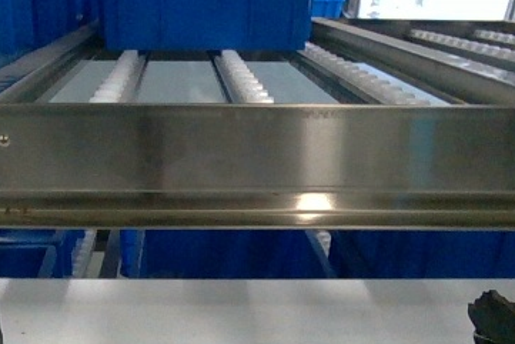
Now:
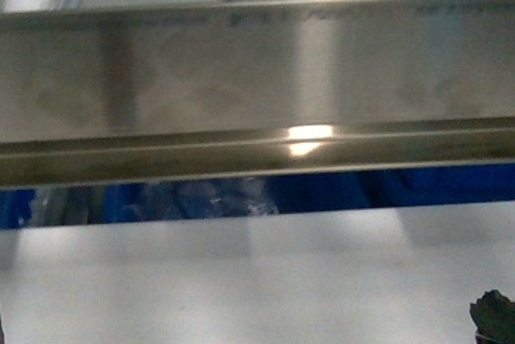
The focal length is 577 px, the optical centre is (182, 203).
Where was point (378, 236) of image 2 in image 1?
[349, 295]
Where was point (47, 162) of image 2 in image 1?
[104, 210]
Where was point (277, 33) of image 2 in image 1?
[266, 124]
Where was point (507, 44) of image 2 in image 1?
[419, 140]
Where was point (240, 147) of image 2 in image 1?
[241, 208]
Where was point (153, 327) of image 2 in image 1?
out of view
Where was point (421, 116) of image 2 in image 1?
[368, 189]
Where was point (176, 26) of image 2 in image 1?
[201, 116]
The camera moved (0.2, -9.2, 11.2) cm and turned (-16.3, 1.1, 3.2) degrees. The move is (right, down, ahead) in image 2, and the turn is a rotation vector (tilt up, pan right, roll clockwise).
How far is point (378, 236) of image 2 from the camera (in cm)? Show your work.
In image 1: (349, 295)
Lens distortion: small
With the camera's turn undone = (349, 295) rotated by (16.3, -1.1, -3.2) degrees = (337, 121)
Parallax in y = 121 - 236 = -115 px
Pixels from centre = 121 - 203 = -82 px
Depth = (focal length * move down - pixels from centre * move ahead) / parallax = (577 * (-9.2) - (-82) * 11.2) / (-115) = (-5308.4 - (-918.4)) / (-115) = -4390 / (-115) = 38.2 cm
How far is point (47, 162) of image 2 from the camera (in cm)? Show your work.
In image 1: (104, 210)
Lens distortion: small
With the camera's turn undone = (104, 210) rotated by (16.3, -1.1, -3.2) degrees = (85, 47)
Parallax in y = 47 - 162 = -115 px
Pixels from centre = 47 - 203 = -156 px
Depth = (focal length * move down - pixels from centre * move ahead) / parallax = (577 * (-9.2) - (-156) * 11.2) / (-115) = (-5308.4 - (-1747.2)) / (-115) = -3561.2 / (-115) = 31.0 cm
